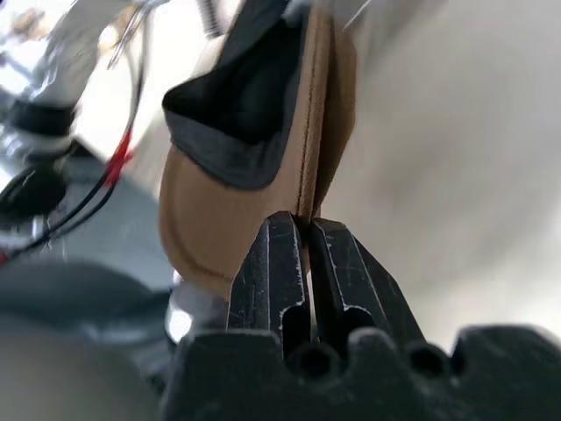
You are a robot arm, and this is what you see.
<question>The brown fabric at pixel (196, 236) closer than the surface at (53, 98)?</question>
<answer>yes</answer>
<question>Tell me if the surface at (415, 68) is nearer to the camera than 60 centimetres.</question>
<answer>yes</answer>
<question>In terms of distance from the camera, does the surface at (209, 143) exceed the surface at (443, 73)?</question>
<answer>no</answer>
<question>which is nearer, the surface at (294, 307) or the surface at (433, 174)</question>
<answer>the surface at (294, 307)</answer>
<question>How far back from the lens is the surface at (477, 223)?</question>
<answer>21.0 centimetres</answer>
<question>How far is the brown fabric at pixel (196, 236) from the surface at (53, 98)?</question>
<answer>21.1 centimetres</answer>
<question>Distance, the surface at (415, 68) to the surface at (209, 143)?</question>
<answer>16.4 centimetres</answer>
